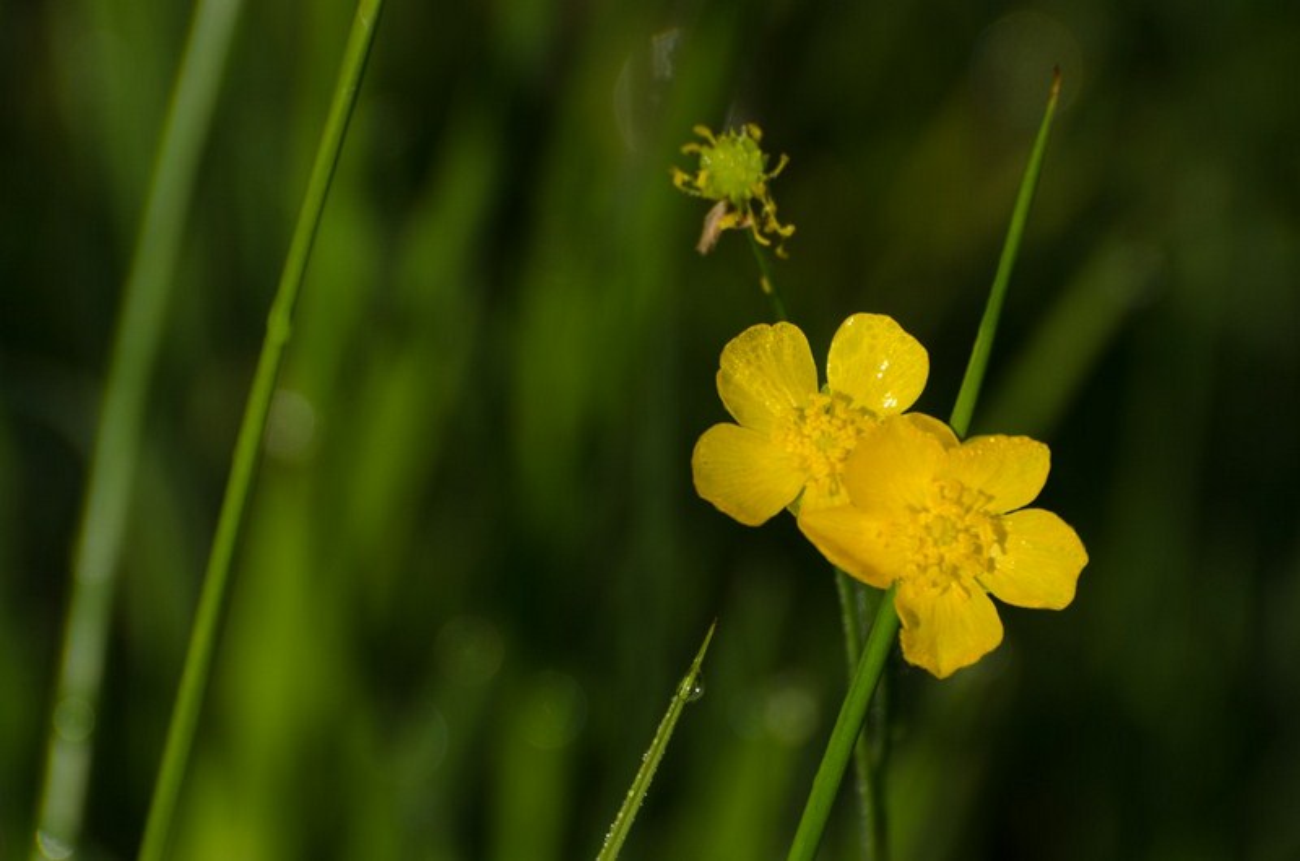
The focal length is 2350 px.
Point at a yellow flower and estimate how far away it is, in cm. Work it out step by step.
Position in the image: (949, 533)
Edges: (849, 462), (1060, 608)
Apparent size = sqrt((1060 - 849)**2 + (608 - 462)**2) = 257 px
Physical size ~ 2.2 cm
Depth = focal length * physical size / apparent size = 2350 * 2.2 / 257 = 20.1 cm
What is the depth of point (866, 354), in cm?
21.3
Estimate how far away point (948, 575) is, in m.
0.206
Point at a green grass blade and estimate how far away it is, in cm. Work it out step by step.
Position in the image: (1003, 272)
Edges: (957, 434), (1058, 70)
Apparent size = sqrt((1058 - 957)**2 + (434 - 70)**2) = 378 px
Physical size ~ 3.1 cm
Depth = focal length * physical size / apparent size = 2350 * 3.1 / 378 = 19.3 cm
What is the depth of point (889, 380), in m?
0.212
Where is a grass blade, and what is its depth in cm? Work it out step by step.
Position in the image: (654, 756)
Edges: (605, 860), (715, 623)
Apparent size = sqrt((715 - 605)**2 + (860 - 623)**2) = 261 px
Physical size ~ 2.2 cm
Depth = focal length * physical size / apparent size = 2350 * 2.2 / 261 = 19.8 cm
